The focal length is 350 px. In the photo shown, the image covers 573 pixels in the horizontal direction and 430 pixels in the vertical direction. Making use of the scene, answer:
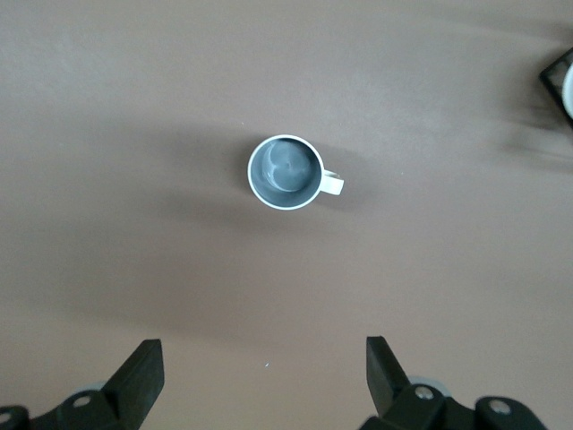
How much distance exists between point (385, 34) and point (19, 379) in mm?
761

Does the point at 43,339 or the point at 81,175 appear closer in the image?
the point at 81,175

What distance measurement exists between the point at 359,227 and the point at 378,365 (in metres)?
0.36

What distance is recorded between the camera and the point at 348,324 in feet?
1.69

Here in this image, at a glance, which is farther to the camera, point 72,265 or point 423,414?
point 72,265

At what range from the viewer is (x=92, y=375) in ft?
1.84

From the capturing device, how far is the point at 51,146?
47.3cm

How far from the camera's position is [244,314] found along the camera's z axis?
1.709ft

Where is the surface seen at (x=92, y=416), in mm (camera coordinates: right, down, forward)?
(-55, 56, 96)

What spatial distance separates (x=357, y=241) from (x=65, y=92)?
0.44 metres

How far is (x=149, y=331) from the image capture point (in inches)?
21.07

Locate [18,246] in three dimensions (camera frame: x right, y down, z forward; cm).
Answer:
(-40.3, 4.5, 51.2)

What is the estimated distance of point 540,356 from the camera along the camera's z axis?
51.2cm

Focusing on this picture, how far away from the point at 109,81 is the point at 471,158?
0.48 m

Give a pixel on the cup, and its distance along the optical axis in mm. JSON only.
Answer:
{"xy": [286, 170], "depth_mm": 461}

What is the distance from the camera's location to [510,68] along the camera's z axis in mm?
419

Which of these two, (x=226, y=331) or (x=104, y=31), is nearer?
(x=104, y=31)

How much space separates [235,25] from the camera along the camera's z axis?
42.5 cm
